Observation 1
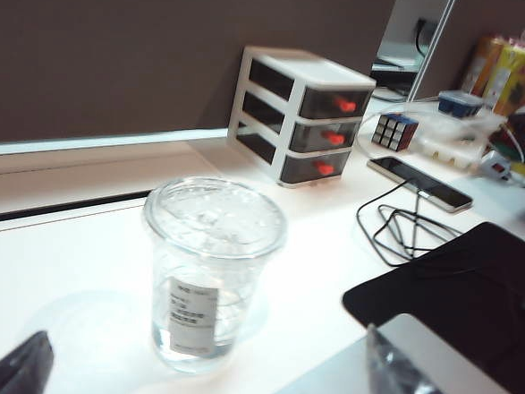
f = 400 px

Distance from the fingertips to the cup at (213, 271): 14 centimeters.
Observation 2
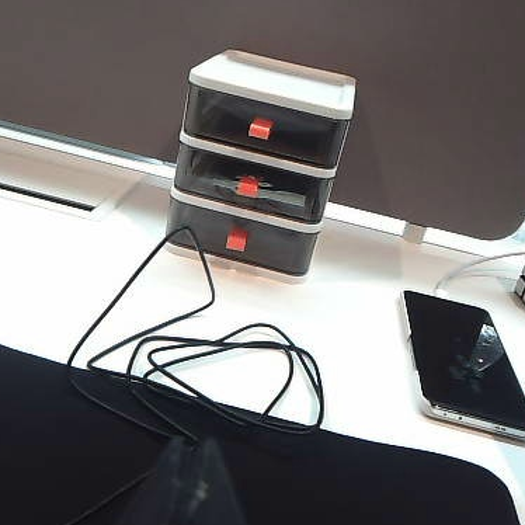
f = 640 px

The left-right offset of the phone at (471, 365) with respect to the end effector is 16 centimeters right.
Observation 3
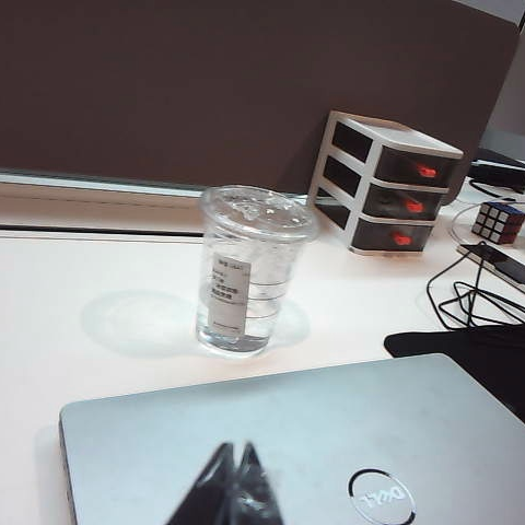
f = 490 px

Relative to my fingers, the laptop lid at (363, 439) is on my right.
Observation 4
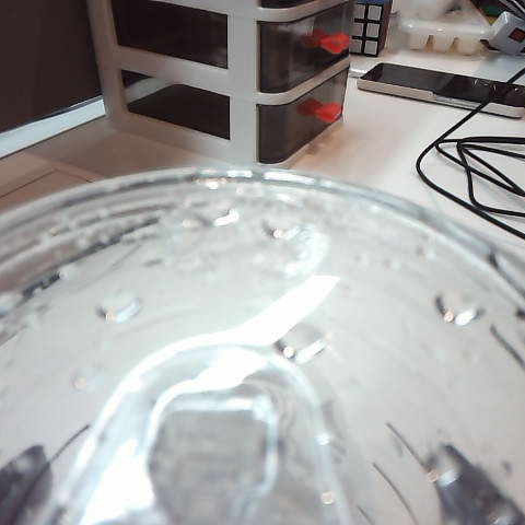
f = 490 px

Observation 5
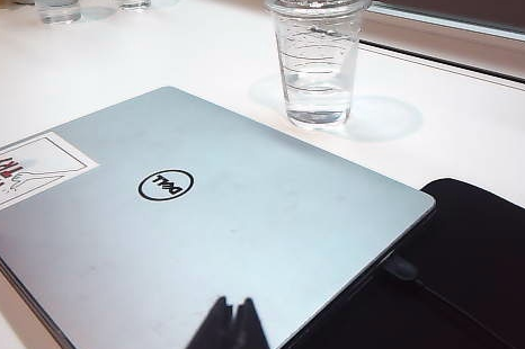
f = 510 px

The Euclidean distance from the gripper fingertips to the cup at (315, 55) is 37 centimeters.
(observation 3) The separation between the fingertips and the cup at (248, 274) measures 27 centimeters.
